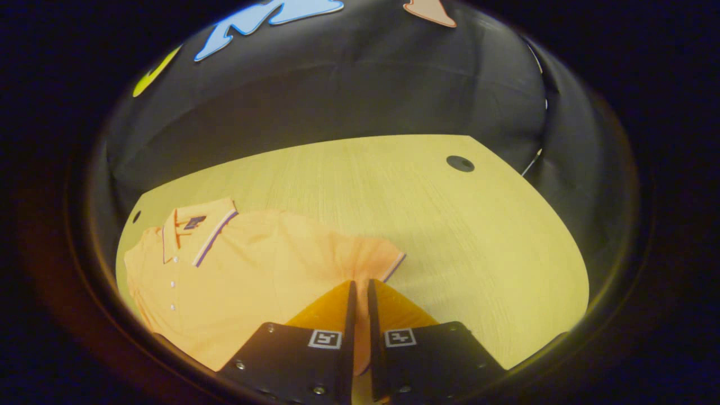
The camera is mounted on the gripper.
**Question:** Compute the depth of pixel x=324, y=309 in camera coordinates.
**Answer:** Approx. 0.094 meters.

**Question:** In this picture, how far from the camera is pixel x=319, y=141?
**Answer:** Approx. 0.338 meters.

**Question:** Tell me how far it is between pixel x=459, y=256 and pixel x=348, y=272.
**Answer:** Approx. 0.109 meters.

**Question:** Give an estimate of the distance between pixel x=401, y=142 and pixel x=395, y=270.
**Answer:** Approx. 0.265 meters.

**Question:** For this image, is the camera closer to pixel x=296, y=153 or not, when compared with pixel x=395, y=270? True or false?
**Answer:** False.

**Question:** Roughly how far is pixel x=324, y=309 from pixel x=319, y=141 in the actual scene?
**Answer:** Approx. 0.337 meters.

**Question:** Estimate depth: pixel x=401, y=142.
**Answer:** Approx. 0.312 meters.

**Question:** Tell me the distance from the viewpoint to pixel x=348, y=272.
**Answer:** Approx. 0.147 meters.

